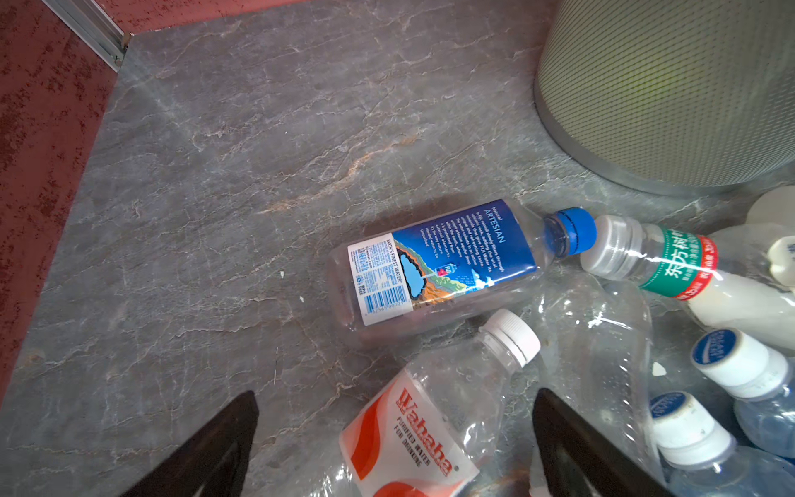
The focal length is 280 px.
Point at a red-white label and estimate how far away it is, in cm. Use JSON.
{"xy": [401, 451], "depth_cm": 13.8}
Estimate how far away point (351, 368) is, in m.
0.21
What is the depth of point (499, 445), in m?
0.19
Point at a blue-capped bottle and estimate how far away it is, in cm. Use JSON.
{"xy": [420, 276], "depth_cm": 16.3}
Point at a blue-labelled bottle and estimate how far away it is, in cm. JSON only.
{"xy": [719, 468], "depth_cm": 13.8}
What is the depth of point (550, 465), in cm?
8.5
